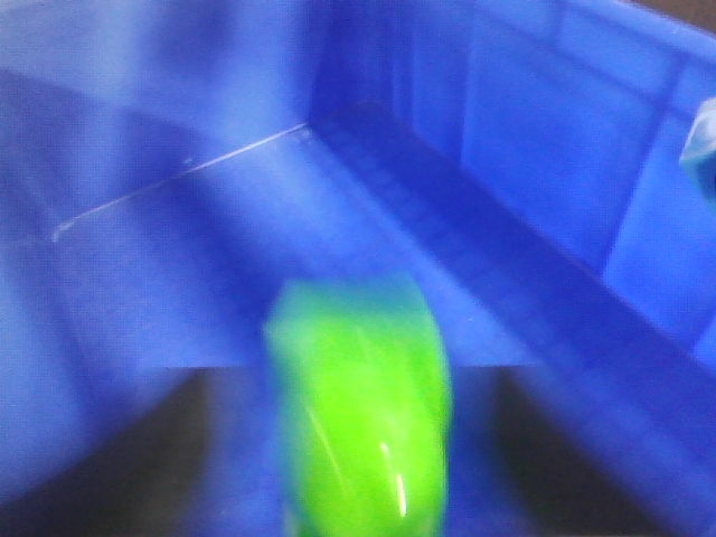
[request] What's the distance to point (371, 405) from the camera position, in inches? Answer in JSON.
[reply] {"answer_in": 6.0}
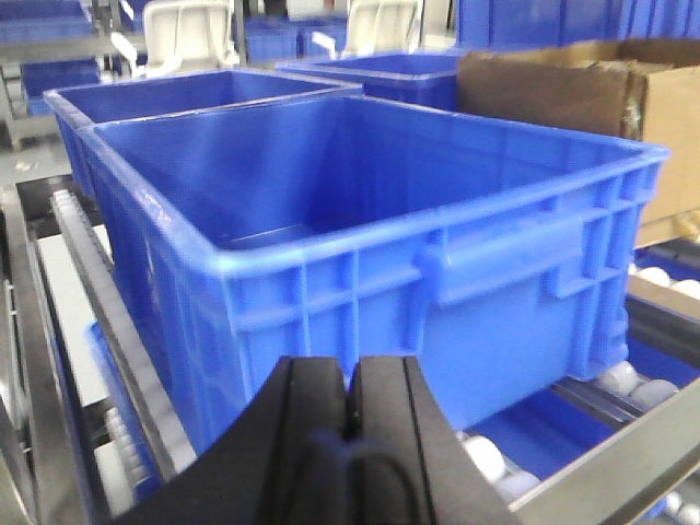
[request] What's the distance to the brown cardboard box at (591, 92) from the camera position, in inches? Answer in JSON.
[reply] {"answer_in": 22.1}
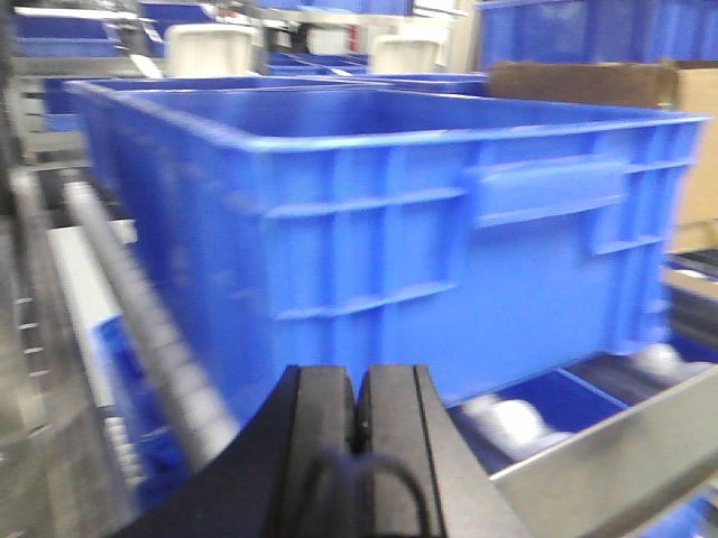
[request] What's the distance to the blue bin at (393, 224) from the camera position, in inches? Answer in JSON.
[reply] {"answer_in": 10.0}
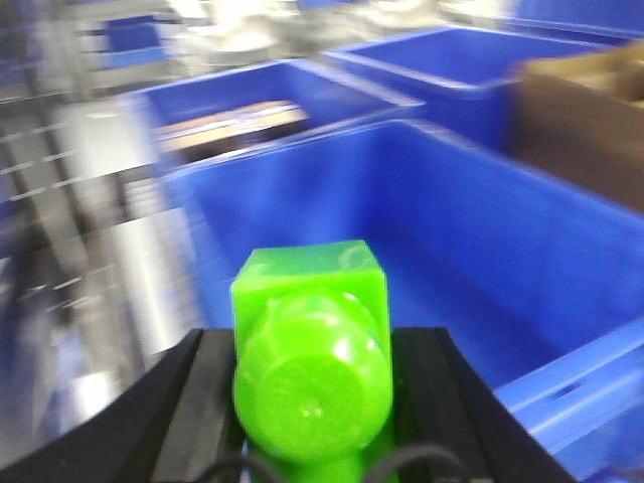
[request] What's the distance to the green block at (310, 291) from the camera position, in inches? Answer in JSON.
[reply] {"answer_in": 3.9}
